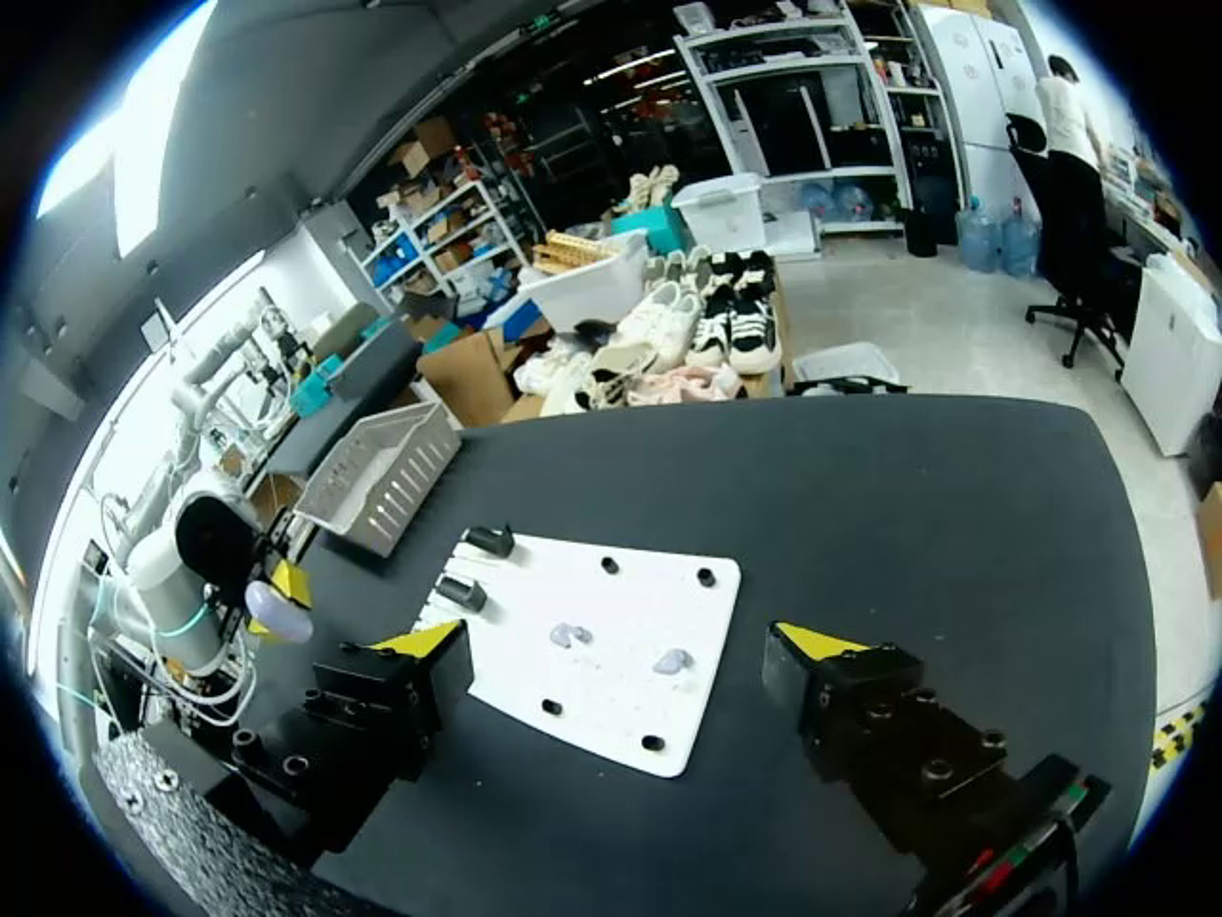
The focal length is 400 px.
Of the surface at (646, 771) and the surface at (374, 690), the surface at (646, 771) is lower.
